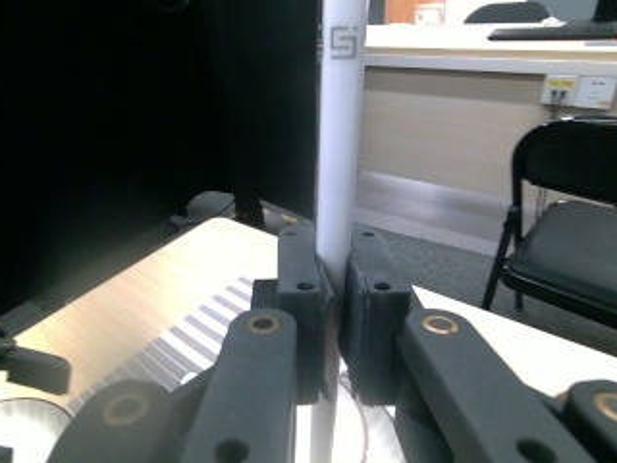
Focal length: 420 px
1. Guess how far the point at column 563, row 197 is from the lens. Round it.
approx. 54 inches
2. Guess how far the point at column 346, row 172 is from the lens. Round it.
approx. 3 inches
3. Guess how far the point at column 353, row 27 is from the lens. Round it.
approx. 3 inches
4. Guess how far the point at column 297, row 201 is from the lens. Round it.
approx. 64 inches
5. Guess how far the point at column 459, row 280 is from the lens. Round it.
approx. 60 inches
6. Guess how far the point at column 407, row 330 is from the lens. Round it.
approx. 3 inches
